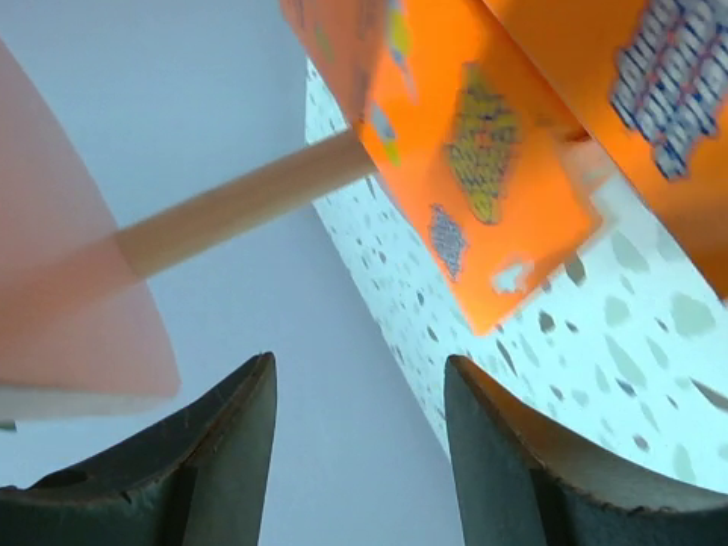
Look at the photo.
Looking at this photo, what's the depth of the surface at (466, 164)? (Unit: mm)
151 millimeters

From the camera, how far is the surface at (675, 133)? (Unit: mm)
85 millimeters

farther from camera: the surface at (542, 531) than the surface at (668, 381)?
no

